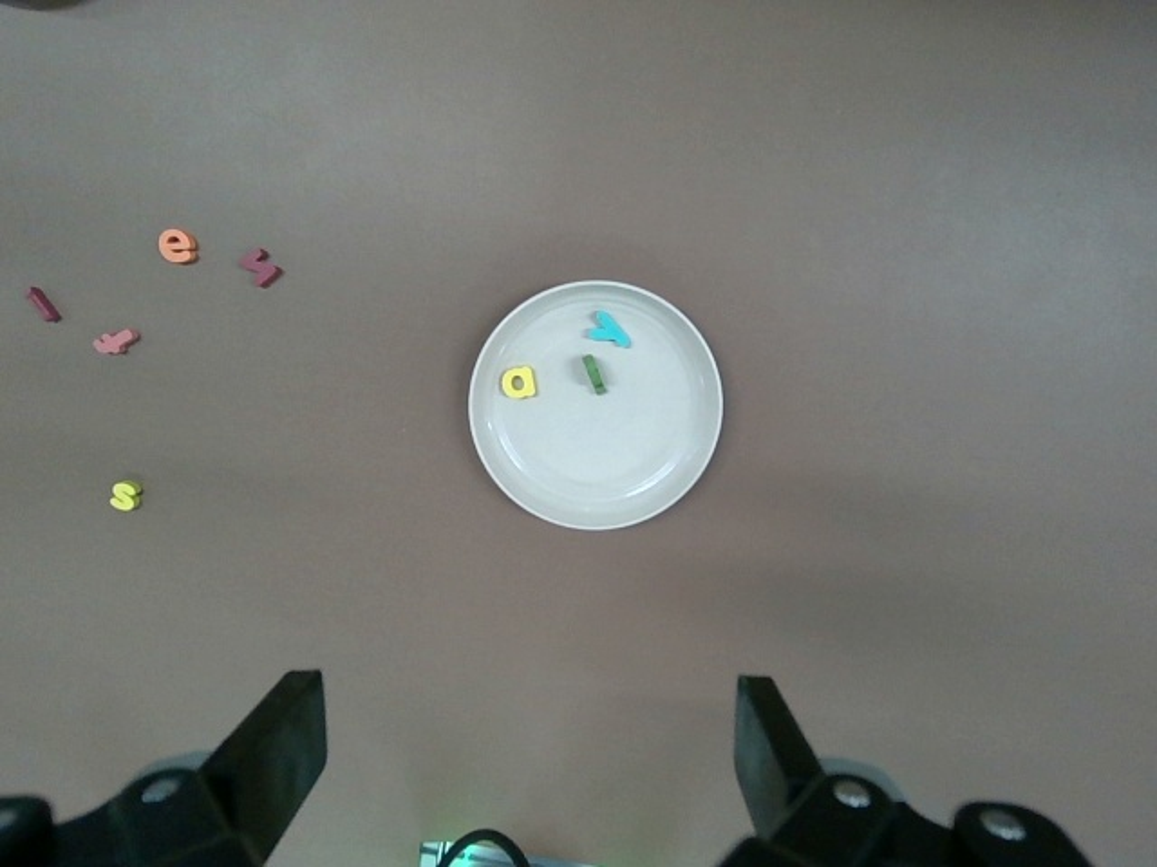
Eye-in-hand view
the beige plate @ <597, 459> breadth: 199 millimeters
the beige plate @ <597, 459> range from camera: 577 millimeters
